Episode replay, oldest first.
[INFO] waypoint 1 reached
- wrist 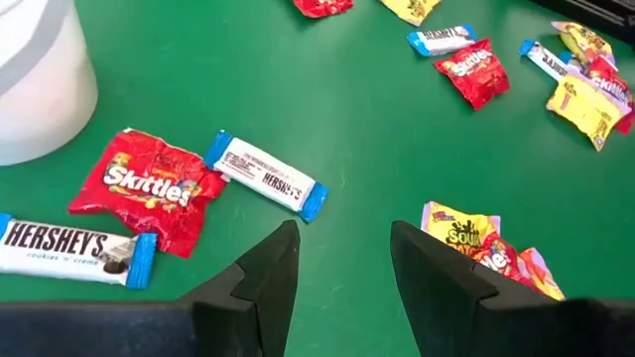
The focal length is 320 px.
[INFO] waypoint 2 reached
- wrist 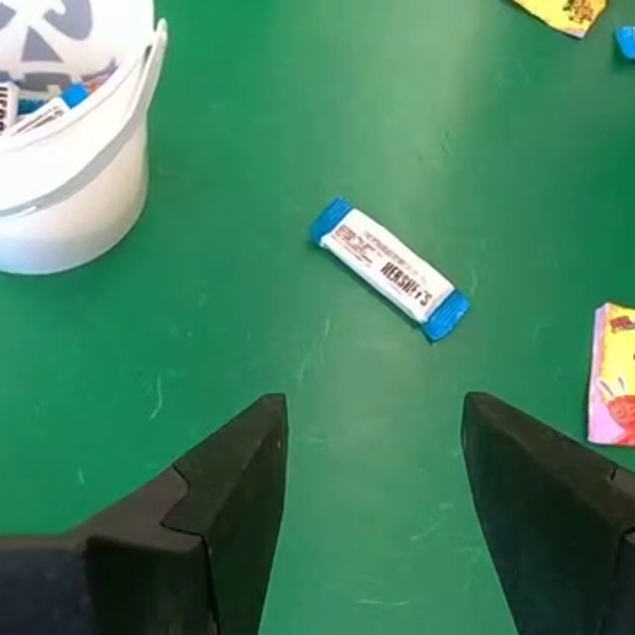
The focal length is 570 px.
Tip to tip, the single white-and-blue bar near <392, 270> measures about 10 cm.
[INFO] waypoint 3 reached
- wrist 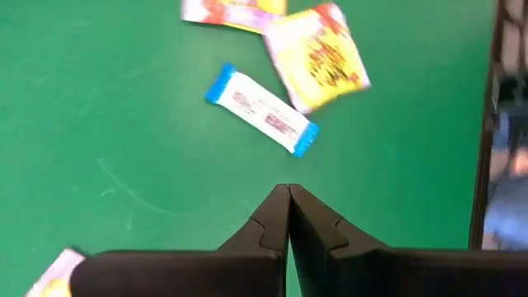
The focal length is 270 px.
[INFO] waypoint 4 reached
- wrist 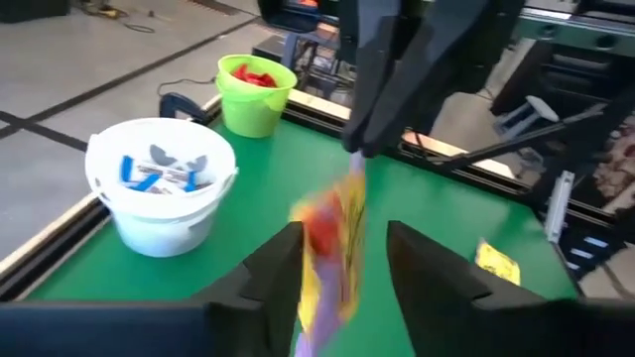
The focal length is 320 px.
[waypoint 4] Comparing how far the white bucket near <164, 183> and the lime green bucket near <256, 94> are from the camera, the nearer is the white bucket.
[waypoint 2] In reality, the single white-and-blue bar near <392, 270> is 3 cm wide.
